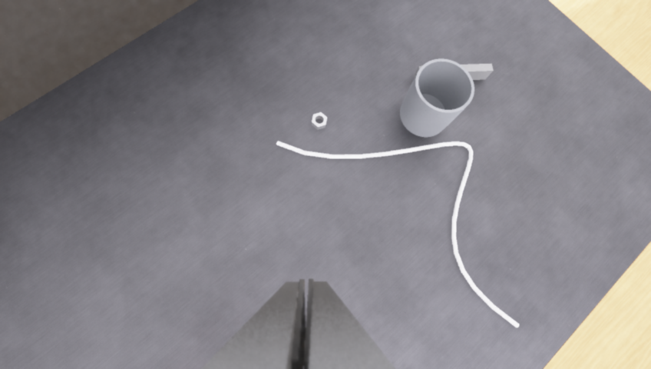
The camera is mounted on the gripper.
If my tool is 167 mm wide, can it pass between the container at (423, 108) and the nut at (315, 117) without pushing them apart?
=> No.
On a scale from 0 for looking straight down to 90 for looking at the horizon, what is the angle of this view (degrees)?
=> 16
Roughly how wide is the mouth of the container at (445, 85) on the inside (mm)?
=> 56
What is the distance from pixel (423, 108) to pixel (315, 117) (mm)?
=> 120
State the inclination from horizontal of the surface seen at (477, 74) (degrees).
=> 89
